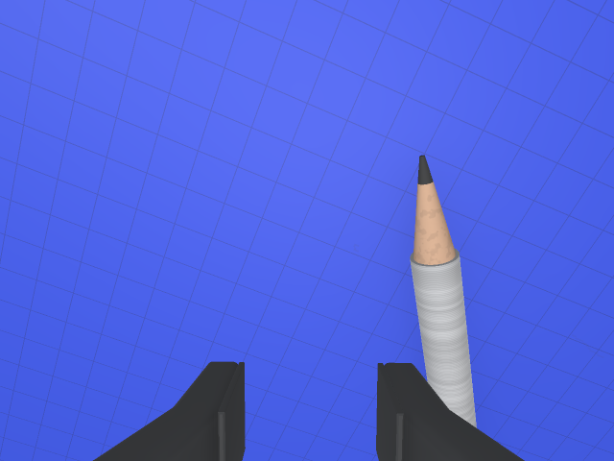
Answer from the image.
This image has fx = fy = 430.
Operator: Estimate how far from the lens the marker at x=440, y=302 is. (in inches)
Robot: 5.6
Operator: Estimate how far from the lens the surface at x=516, y=172 is. (in inches)
Robot: 5.6
Operator: Estimate how far from the lens the surface at x=257, y=259 is. (in inches)
Robot: 6.2
Operator: Estimate how far from the lens the surface at x=368, y=342 is. (in inches)
Robot: 6.6
Operator: Estimate how far from the lens the surface at x=15, y=123 is. (in inches)
Robot: 5.6
